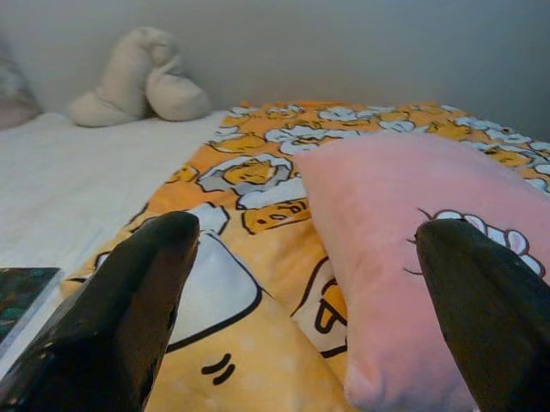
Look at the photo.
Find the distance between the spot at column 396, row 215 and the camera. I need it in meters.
0.272 m
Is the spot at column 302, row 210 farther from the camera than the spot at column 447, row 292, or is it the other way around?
the spot at column 302, row 210
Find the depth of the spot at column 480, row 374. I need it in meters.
0.074 m
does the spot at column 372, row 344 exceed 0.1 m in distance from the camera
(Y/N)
Y
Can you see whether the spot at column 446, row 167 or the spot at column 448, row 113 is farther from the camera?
the spot at column 448, row 113
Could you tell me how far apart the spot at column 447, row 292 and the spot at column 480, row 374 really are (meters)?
0.019 m
